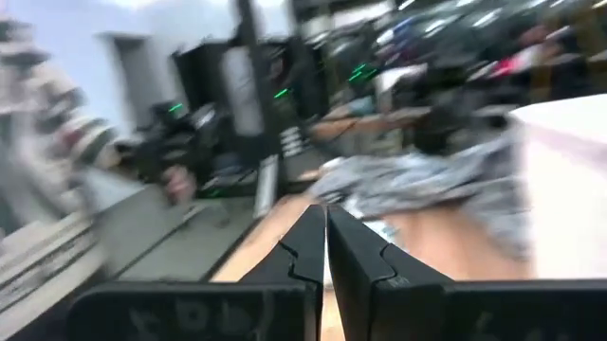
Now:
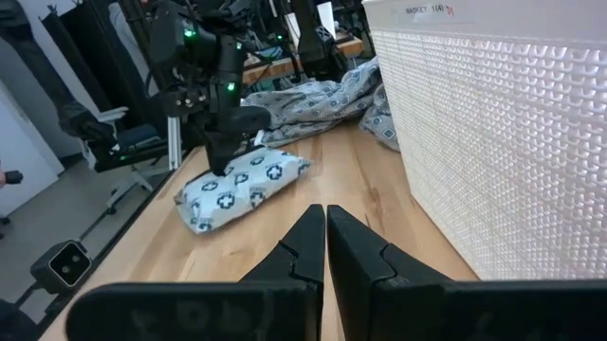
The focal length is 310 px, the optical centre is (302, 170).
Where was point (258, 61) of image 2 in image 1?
[347, 112]
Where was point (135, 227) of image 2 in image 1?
[224, 272]
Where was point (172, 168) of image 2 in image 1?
[260, 214]
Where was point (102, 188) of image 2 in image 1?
[180, 203]
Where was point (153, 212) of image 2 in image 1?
[242, 259]
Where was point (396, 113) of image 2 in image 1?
[540, 230]
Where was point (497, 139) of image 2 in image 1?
out of view
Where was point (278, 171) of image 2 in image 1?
hidden
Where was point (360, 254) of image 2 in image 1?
on the gripper
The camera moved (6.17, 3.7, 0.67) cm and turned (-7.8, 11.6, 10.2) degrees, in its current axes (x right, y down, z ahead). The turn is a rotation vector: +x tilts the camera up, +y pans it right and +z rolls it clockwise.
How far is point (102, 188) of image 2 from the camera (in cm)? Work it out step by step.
In image 1: (180, 203)
Lens distortion: small
Corrected for the turn = (180, 203) rotated by (7.8, -11.6, -10.2) degrees = (107, 191)
Shift in x = 107 - 102 = 5 px, too small to triangulate
Depth ≈ 312.2 cm
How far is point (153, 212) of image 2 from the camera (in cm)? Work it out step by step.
In image 1: (242, 259)
Lens distortion: small
Corrected for the turn = (242, 259) rotated by (7.8, -11.6, -10.2) degrees = (191, 234)
Shift in x = 191 - 153 = 38 px
Pixels from centre = 191 - 302 = -111 px
Depth = (focal length × move right - pixels from centre × move ahead) / shift = (310 × 6.17 - (-111) × 0.67) / 38 = (1912.7 - (-74.37)) / 38 = 1987.07 / 38 = 52.3 cm
